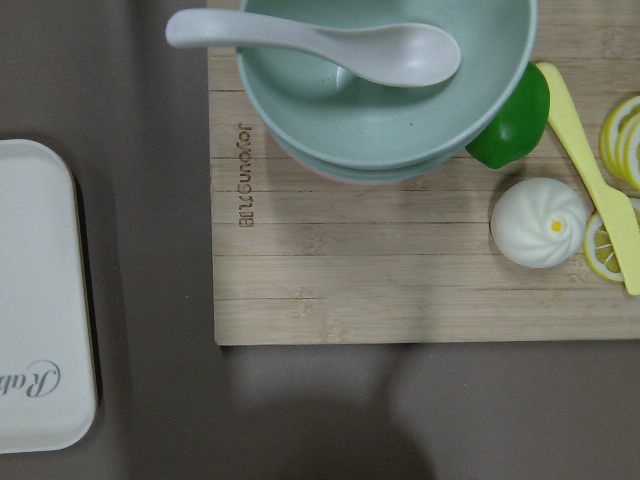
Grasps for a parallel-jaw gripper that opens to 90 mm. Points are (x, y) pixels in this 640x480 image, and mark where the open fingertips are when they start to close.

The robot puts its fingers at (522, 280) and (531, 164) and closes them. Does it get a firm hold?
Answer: Yes

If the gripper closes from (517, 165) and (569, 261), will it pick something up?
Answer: Yes

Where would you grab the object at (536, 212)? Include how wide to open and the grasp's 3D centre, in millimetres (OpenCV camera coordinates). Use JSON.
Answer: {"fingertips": [[520, 280], [539, 163]], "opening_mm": 80, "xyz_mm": [143, -11, 316]}

